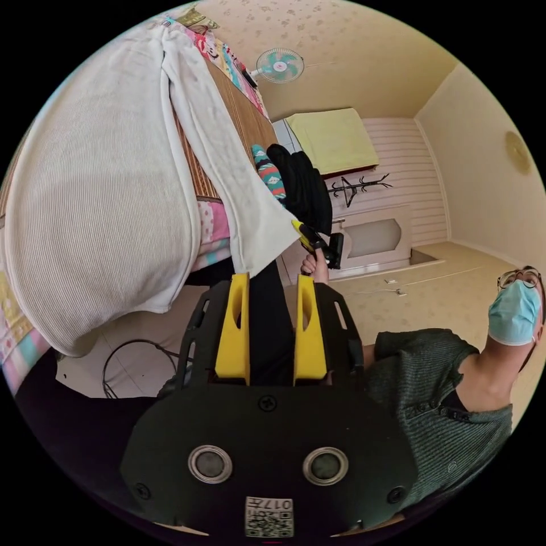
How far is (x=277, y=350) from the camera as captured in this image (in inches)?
16.06

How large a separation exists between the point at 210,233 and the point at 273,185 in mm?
422

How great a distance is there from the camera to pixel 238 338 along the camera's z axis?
0.076m

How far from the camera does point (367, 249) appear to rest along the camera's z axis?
2.263m

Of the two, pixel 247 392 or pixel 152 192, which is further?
pixel 152 192

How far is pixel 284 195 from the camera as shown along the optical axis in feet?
1.918

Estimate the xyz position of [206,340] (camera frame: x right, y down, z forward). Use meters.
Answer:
(-0.035, 0.031, 0.072)

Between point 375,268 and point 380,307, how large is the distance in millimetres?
1578

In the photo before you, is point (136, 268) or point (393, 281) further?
point (393, 281)

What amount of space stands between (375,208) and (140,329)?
2.908 m

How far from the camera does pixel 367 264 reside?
7.749 feet

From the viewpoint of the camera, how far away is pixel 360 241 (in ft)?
7.374

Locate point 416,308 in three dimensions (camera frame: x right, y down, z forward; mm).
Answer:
(1013, 213, 888)

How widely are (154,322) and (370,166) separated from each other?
9.410 feet

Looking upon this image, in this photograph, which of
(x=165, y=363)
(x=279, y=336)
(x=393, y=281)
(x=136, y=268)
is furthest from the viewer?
(x=393, y=281)

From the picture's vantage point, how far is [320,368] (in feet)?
0.208

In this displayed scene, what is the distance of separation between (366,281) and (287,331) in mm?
1439

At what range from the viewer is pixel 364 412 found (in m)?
0.041

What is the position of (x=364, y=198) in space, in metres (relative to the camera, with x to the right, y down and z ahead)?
(1.311, -1.190, 2.006)

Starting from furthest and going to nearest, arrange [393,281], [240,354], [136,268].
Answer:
1. [393,281]
2. [136,268]
3. [240,354]

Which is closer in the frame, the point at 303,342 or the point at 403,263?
the point at 303,342

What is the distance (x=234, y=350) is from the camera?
70 mm

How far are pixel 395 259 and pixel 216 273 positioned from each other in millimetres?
2802
